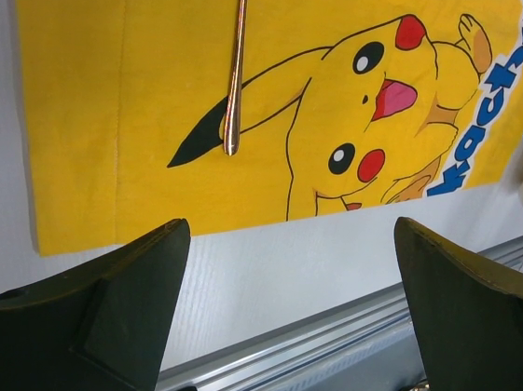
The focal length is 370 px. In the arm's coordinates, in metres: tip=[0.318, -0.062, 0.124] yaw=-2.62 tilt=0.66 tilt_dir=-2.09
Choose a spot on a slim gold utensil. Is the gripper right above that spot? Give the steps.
Slim gold utensil: at (235, 68)
Spot straight below the gripper: (194, 134)
Offset right in the image ≈ 0.031 m
Offset up in the image ≈ 0.036 m
Image right, in the arm's axes = (cos(yaw), sin(yaw)) = (cos(-2.62), sin(-2.62)) = (-0.867, -0.498)
Image up, in the arm's axes = (-sin(yaw), cos(yaw)) = (0.498, -0.867)
Move = offset right × image right + offset up × image up = 0.031 × (-0.867, -0.498) + 0.036 × (0.498, -0.867) = (-0.009, -0.047) m
New position = tip + move = (0.318, -0.062) + (-0.009, -0.047) = (0.309, -0.109) m
Length of the move = √((-0.009)² + (-0.047)²) = 0.048 m
Lined up (within 0.02 m)? 0.048 ≥ 0.02, so no
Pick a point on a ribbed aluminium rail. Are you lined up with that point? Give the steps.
Ribbed aluminium rail: at (311, 338)
Spot straight below the gripper: (194, 134)
Offset right in the image ≈ 0.109 m
Offset up in the image ≈ -0.315 m
Image right, in the arm's axes = (cos(yaw), sin(yaw)) = (cos(-2.62), sin(-2.62)) = (-0.867, -0.498)
Image up, in the arm's axes = (-sin(yaw), cos(yaw)) = (0.498, -0.867)
Move = offset right × image right + offset up × image up = 0.109 × (-0.867, -0.498) + (-0.315) × (0.498, -0.867) = (-0.251, 0.219) m
New position = tip + move = (0.318, -0.062) + (-0.251, 0.219) = (0.067, 0.157) m
Length of the move = √((-0.251)² + 0.219²) = 0.333 m
Lined up (within 0.02 m)? 0.333 ≥ 0.02, so no
